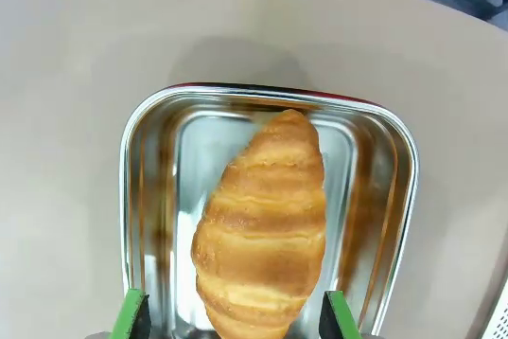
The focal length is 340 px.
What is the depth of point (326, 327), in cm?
11.8
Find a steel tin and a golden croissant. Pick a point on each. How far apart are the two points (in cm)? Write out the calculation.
Steel tin: at (148, 154), depth ≈ 15.6 cm
Golden croissant: at (261, 230), depth ≈ 14.9 cm
Gap across the image ≈ 6.3 cm
Depth gap = 15.6 - 14.9 = 0.7 cm
Straight-line distance = √(gap across the image² + depth gap²) = √(6.3² + 0.7²) = 6.3 cm
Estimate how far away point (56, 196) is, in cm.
19.9
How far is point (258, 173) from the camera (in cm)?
14.7
